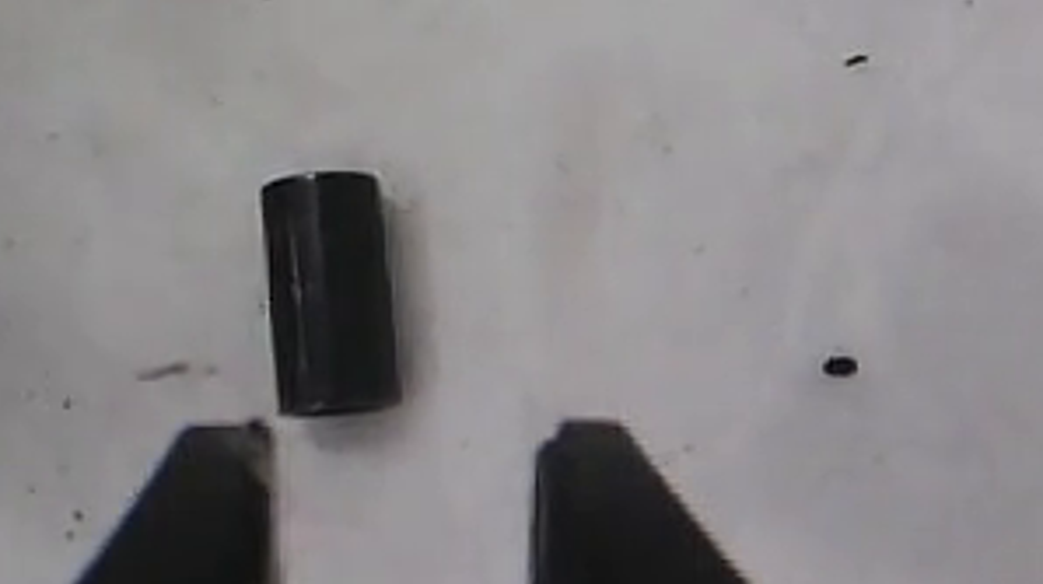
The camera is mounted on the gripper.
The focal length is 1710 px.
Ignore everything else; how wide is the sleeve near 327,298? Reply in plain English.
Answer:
Measured across, the sleeve near 327,298 comes to 0.018 meters.
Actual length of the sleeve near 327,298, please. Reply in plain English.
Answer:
End to end, the sleeve near 327,298 spans about 0.035 meters.
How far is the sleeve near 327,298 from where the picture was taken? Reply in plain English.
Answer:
The sleeve near 327,298 lies at roughly 0.247 meters from the camera.
